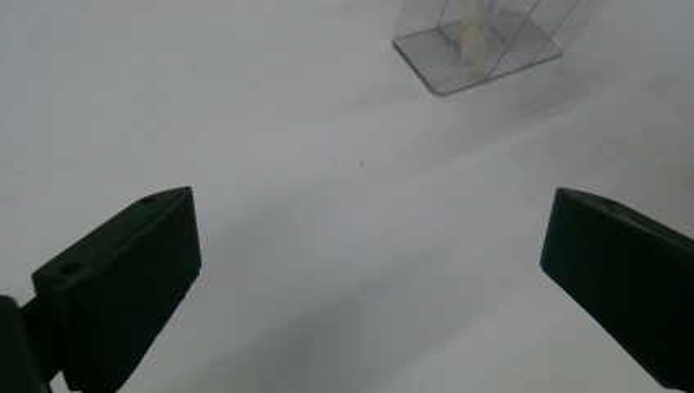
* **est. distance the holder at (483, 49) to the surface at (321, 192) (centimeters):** 13.1
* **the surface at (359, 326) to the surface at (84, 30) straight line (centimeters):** 23.6
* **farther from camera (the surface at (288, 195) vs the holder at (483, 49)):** holder at (483, 49)
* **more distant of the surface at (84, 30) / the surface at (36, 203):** surface at (84, 30)
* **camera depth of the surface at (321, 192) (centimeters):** 18.4
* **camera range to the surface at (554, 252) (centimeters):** 8.9
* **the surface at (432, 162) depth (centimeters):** 20.3
